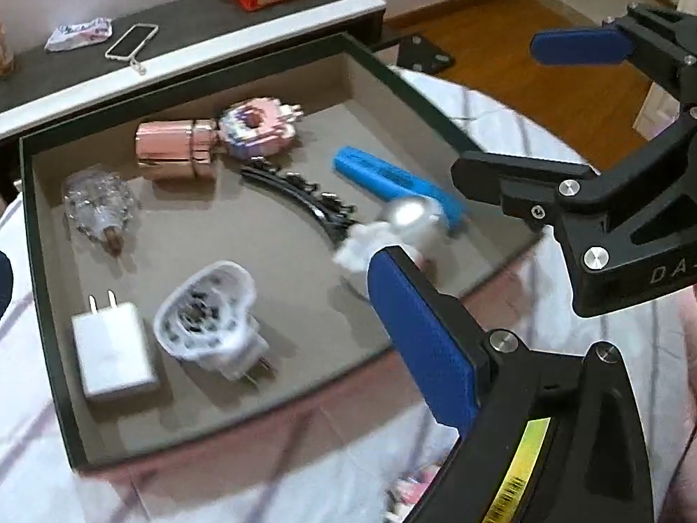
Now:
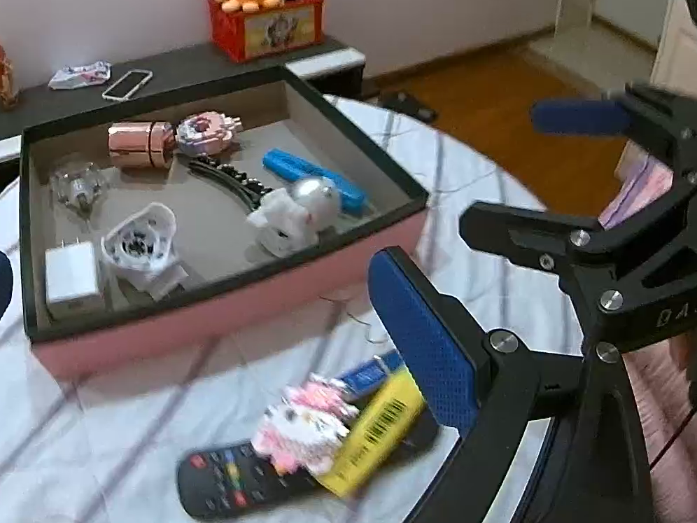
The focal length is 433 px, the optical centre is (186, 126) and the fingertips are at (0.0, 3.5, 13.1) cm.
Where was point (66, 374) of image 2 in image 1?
[122, 478]
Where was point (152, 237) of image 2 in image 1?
[216, 299]
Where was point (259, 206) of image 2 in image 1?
[347, 239]
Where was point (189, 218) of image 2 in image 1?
[251, 250]
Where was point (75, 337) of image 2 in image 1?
[138, 463]
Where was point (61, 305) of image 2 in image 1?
[105, 395]
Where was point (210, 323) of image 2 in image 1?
[301, 408]
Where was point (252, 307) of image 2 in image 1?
[353, 381]
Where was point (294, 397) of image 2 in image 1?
[409, 492]
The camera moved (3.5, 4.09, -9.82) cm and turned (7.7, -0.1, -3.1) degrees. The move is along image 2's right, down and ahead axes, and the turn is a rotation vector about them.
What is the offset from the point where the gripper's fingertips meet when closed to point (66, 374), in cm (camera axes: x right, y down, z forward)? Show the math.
In image 1: (122, 478)
Lens distortion: too large to triangulate
Estimated depth ≈ 24.0 cm
Right of the camera ≈ -7.8 cm
Down from the camera ≈ 16.2 cm
From the fingertips = (right, down, depth) − fingertips = (-7.8, 16.2, 24.0) − (0.0, 3.5, 13.1) = (-7.8, 12.7, 10.9) cm
Between the fingers? no
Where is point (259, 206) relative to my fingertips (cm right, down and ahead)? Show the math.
In image 1: (347, 239)
Lens distortion: significant, but it mostly cancels in the depth
Without the rotation = (347, 239) rotated by (-7.7, 0.1, 3.1) degrees = (347, 313)
Parallax in y = 313 − 206 = 107 px
Pixels from centre = 313 − 126 = 187 px
Depth = (focal length × move down − pixels from centre × move ahead) / parallax = (433 × 4.09 − 187 × (-9.82)) / 107 = (1770.97 − (-1836.34)) / 107 = 3607.31 / 107 = 33.7 cm
Right of the camera ≈ 5.8 cm
Down from the camera ≈ 6.4 cm
From the fingertips = (right, down, depth) − fingertips = (5.8, 6.4, 33.7) − (0.0, 3.5, 13.1) = (5.8, 2.9, 20.6) cm
Between the fingers? no
